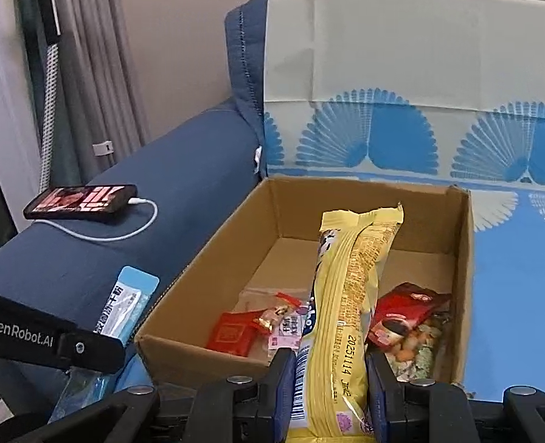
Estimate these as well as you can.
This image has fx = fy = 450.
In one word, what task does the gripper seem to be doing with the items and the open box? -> Packing
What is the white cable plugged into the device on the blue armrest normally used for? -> Charging a device
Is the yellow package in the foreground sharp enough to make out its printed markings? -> Yes, it is in fairly clear focus and some of its printed markings can be made out.
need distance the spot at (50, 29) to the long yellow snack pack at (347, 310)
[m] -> Close to 0.937 m.
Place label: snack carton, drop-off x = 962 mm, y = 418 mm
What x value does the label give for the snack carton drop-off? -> The label gives an x value of 962 mm.
